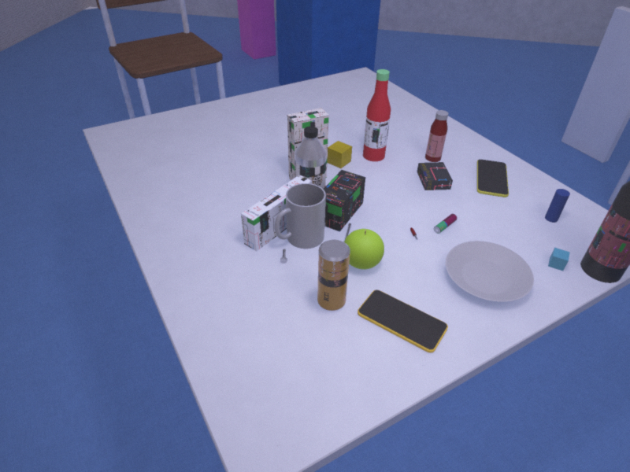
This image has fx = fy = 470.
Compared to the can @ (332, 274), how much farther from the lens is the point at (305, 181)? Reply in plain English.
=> About 0.232 m.
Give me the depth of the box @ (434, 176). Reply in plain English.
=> It's roughly 1.136 m from the lens.
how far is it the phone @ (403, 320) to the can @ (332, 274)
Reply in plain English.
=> approx 0.158 m
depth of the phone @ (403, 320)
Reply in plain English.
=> Estimated at 0.826 m.
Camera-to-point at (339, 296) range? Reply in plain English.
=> 0.825 m.
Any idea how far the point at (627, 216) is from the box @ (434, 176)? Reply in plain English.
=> Looks like 0.423 m.
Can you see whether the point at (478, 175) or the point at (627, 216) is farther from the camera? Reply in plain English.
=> The point at (478, 175) is the more distant one.
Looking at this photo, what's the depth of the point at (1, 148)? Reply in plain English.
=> The point at (1, 148) sits about 2.422 m away.
